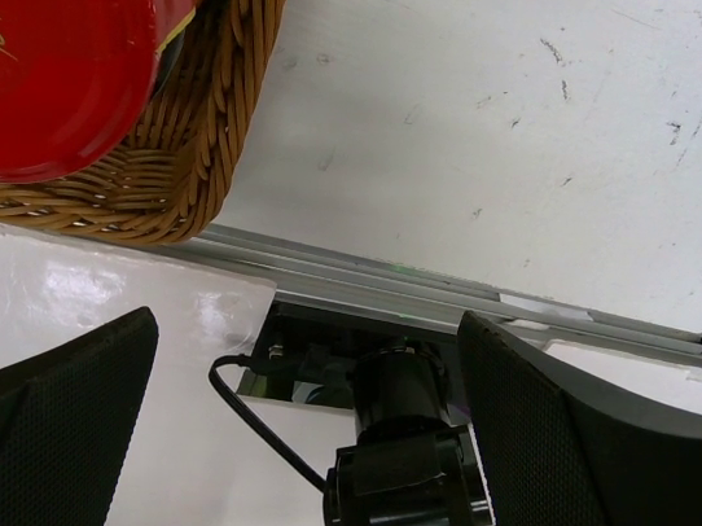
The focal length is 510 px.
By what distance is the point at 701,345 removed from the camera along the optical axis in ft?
1.353

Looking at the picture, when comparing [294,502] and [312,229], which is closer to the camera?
[312,229]

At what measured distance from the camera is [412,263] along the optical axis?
1.031 feet

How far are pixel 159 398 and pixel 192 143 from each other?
0.241m

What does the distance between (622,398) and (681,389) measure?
41.8 centimetres

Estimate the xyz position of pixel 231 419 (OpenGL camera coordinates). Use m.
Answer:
(-0.099, -0.129, -0.414)

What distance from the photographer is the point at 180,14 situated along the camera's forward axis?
0.300 ft

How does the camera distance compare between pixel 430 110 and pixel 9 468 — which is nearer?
pixel 9 468

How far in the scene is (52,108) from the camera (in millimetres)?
83

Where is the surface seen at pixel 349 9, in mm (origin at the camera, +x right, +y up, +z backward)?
(-1, 107, -213)

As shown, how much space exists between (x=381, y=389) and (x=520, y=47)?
209 mm

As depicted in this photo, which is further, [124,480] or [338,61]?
[124,480]

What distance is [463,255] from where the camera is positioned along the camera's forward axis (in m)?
0.313

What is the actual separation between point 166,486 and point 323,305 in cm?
30.2

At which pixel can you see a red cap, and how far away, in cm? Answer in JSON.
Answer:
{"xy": [29, 51], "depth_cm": 7.7}

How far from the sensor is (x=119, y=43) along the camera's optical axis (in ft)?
0.255

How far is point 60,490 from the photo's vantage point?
3.74 inches

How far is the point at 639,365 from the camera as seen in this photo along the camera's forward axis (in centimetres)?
40.1
